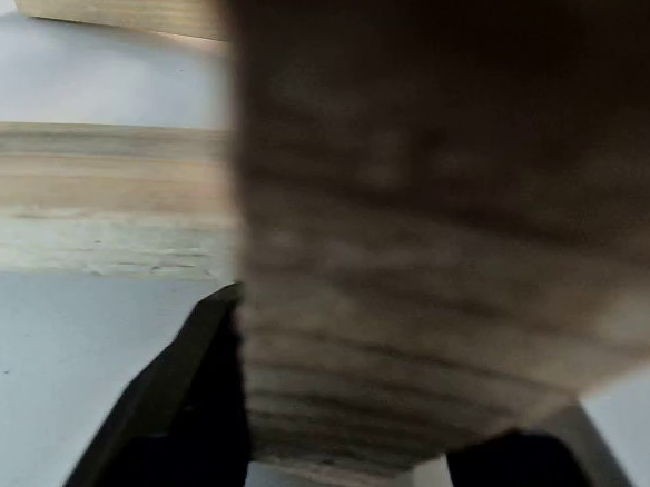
the spot at pixel (588, 13) camera range (inches): 1.1
camera-nearest of the spot at pixel (362, 41) and the spot at pixel (258, 464): spot at pixel (362, 41)
the spot at pixel (560, 188) depth estimate (inches): 1.3
